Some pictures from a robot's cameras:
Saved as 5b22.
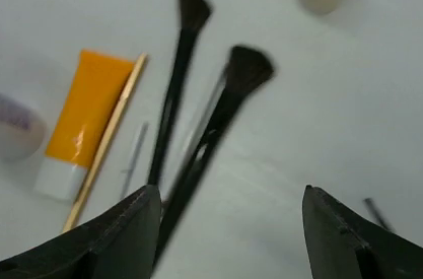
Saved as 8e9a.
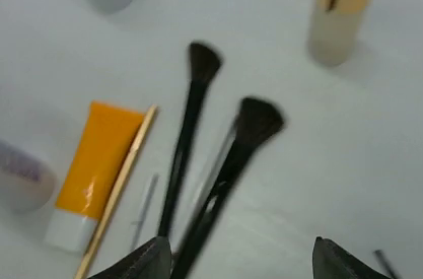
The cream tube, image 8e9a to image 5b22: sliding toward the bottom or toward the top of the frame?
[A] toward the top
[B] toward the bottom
A

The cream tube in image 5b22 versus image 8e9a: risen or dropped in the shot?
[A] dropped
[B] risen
B

